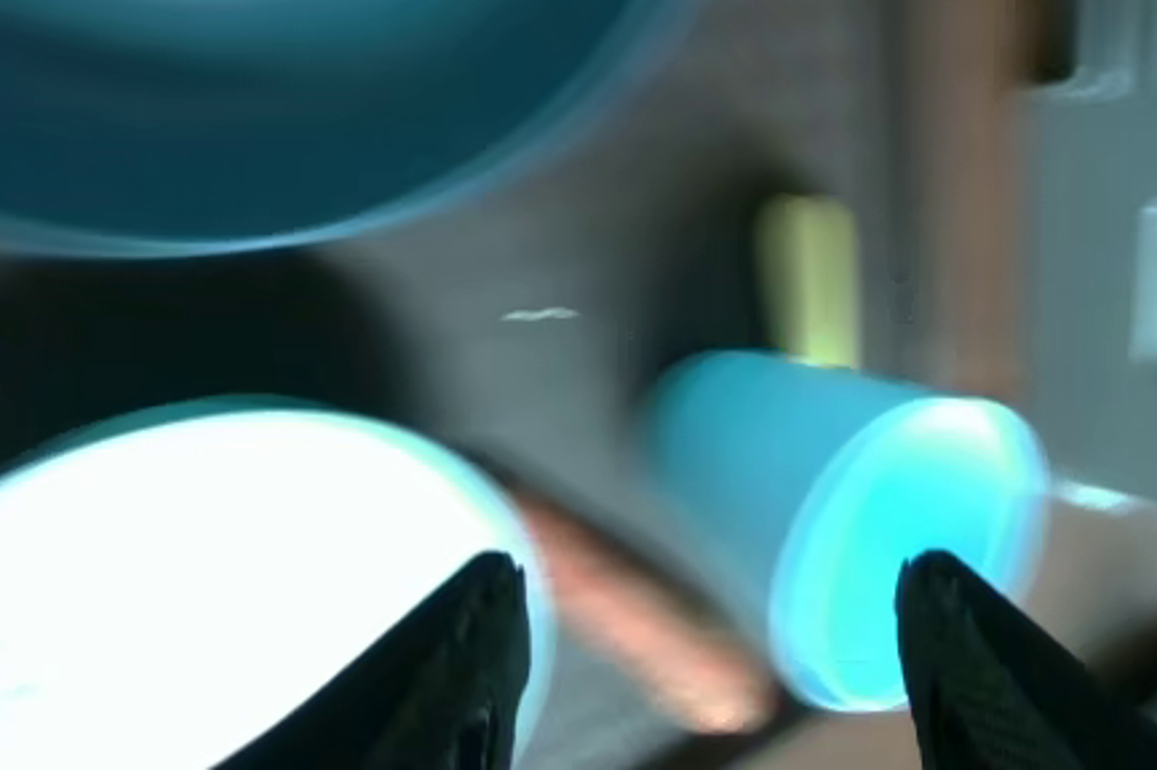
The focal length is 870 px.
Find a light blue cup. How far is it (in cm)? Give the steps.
Pixel: (835, 471)
Edges: (799, 694), (867, 378)
Size in pixels = √((867 - 799)² + (694 - 378)²) = 323 px
Actual size ≈ 7.2 cm
Depth = focal length · actual size / size in pixels = 870 · 7.2 / 323 = 19.4 cm
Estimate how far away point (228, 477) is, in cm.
16.1
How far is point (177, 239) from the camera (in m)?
0.14
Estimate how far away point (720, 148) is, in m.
0.25
